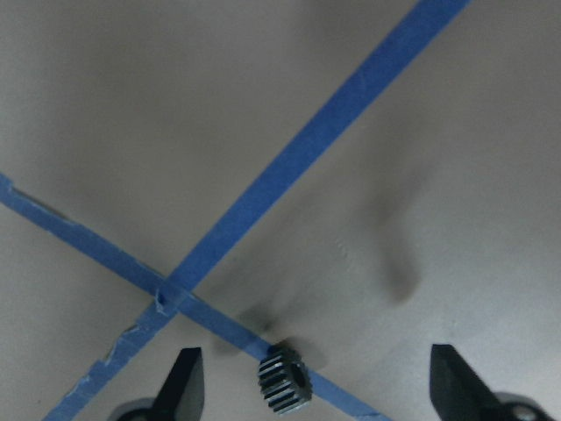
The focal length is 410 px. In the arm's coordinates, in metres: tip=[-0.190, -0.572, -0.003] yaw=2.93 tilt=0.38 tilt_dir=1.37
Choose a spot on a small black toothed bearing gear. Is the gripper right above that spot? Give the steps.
Small black toothed bearing gear: at (285, 383)
Spot straight below the gripper: (313, 350)
Offset right in the image ~ -0.011 m
Offset up in the image ~ 0.004 m
Image right, in the arm's axes = (cos(yaw), sin(yaw)) = (cos(2.93), sin(2.93)) = (-0.978, 0.210)
Image up, in the arm's axes = (-sin(yaw), cos(yaw)) = (-0.210, -0.978)
Move = offset right * image right + offset up * image up = -0.011 * (-0.978, 0.210) + 0.004 * (-0.210, -0.978) = (0.010, -0.006) m
New position = tip + move = (-0.190, -0.572) + (0.010, -0.006) = (-0.180, -0.578) m
Length of the move = sqrt(0.010**2 + (-0.006)**2) = 0.012 m
Lined up (within 0.02 m)? 0.012 < 0.02, so yes
